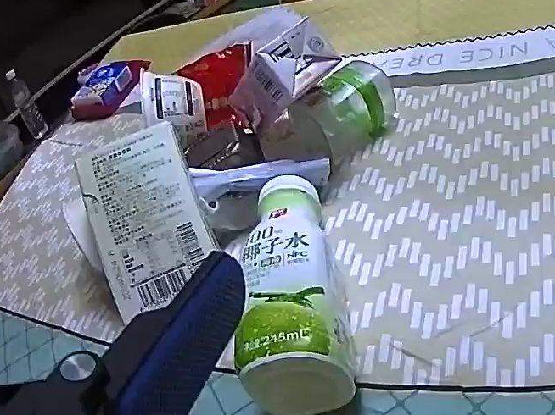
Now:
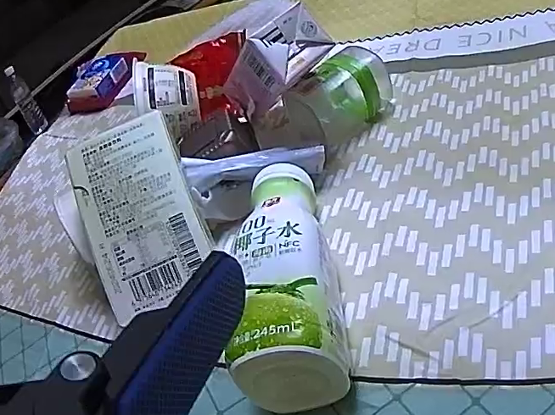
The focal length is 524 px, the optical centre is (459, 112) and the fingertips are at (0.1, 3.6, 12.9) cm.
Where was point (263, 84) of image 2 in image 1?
[270, 97]
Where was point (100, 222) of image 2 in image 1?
[109, 229]
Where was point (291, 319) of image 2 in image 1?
[299, 326]
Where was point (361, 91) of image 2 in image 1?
[365, 105]
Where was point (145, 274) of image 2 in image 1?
[153, 281]
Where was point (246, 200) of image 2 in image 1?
[253, 210]
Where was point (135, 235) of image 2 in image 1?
[144, 243]
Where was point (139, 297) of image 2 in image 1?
[147, 303]
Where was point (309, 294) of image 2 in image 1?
[317, 303]
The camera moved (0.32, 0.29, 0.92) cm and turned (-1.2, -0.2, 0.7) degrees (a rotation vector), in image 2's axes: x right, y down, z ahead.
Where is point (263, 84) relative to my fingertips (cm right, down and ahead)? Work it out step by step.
In image 1: (270, 97)
Lens distortion: small
With the camera's turn undone = (270, 97) rotated by (1.2, 0.2, -0.7) degrees = (272, 88)
Parallax in x = 272 - 263 = 9 px, too small to triangulate
Estimated depth ≈ 32.6 cm
Right of the camera ≈ -12.9 cm
Down from the camera ≈ -1.8 cm
Offset = (right, down, depth) - fingertips = (-12.9, -1.8, 32.6) - (0.1, 3.6, 12.9) = (-13.0, -5.4, 19.7) cm
Between the fingers? no
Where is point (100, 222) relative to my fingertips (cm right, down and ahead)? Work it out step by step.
In image 1: (109, 229)
Lens distortion: too large to triangulate
Estimated depth ≈ 24.4 cm
Right of the camera ≈ -20.7 cm
Down from the camera ≈ 6.3 cm
Offset = (right, down, depth) - fingertips = (-20.7, 6.3, 24.4) - (0.1, 3.6, 12.9) = (-20.8, 2.7, 11.5) cm
Between the fingers? no
